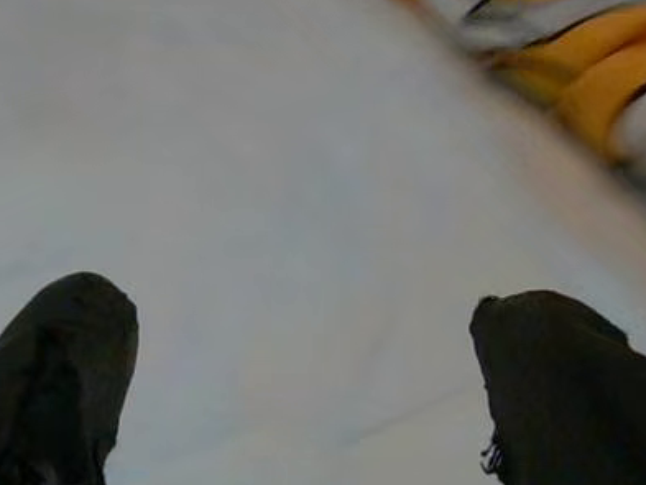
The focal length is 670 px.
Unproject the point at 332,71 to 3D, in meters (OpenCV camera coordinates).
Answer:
(0.006, -0.114, 0.449)

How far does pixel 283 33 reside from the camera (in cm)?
48.6

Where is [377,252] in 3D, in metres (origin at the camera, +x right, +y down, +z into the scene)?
(0.025, 0.005, 0.322)

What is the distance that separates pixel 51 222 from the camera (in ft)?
1.048

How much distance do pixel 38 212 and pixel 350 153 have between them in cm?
17.1

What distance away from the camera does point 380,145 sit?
1.278 ft

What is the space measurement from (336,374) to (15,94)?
0.280 meters

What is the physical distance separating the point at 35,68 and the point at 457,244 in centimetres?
29.8

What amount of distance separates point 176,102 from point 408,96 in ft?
0.479

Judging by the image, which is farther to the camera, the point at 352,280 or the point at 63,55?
the point at 63,55

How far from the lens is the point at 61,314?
0.083m

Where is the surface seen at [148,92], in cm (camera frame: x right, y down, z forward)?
(-11.0, -9.5, 41.5)

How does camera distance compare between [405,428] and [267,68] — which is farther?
[267,68]

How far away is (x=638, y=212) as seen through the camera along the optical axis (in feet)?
1.161

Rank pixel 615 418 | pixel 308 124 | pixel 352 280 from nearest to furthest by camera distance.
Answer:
pixel 615 418 < pixel 352 280 < pixel 308 124

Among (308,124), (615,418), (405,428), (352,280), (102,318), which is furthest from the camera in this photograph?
(308,124)

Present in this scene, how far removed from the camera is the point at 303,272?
1.013 feet

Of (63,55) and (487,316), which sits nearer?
(487,316)

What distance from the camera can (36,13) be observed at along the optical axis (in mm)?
489

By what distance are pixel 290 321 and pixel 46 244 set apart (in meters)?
0.124

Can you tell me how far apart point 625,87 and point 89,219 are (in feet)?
0.908

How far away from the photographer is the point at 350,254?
0.320 metres

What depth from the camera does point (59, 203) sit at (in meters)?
0.330
